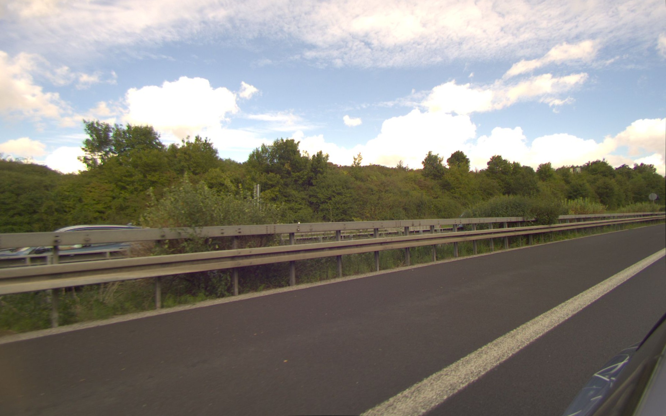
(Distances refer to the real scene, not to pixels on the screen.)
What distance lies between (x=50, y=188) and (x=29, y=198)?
280 centimetres

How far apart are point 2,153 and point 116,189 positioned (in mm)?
14143

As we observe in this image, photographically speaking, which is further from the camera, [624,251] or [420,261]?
[624,251]

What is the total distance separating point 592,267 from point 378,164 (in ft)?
231

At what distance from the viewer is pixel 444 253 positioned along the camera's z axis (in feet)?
37.5

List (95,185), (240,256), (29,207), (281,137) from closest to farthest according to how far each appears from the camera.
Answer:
(240,256), (29,207), (95,185), (281,137)

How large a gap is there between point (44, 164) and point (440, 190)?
56.3 m

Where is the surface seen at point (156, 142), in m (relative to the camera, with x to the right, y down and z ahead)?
(-21.71, -7.54, 43.59)

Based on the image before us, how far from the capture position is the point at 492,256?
1033 centimetres

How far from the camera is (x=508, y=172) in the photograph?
248 ft

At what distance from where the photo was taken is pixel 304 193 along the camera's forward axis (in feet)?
153

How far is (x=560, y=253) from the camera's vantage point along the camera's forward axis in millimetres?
10787

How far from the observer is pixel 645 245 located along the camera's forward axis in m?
13.2

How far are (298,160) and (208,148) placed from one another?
11.7 m

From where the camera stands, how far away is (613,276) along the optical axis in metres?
7.36

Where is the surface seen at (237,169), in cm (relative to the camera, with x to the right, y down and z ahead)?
(-1350, -492, 5085)

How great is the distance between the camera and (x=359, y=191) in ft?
166

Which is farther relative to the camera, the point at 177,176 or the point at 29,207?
the point at 177,176

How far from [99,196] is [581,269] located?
40167 millimetres

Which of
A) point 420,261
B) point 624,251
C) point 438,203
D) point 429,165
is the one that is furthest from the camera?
point 429,165

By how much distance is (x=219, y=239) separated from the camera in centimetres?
629

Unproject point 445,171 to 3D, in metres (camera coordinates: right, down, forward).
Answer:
(22.54, -6.14, 66.57)

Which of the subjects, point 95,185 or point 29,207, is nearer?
point 29,207
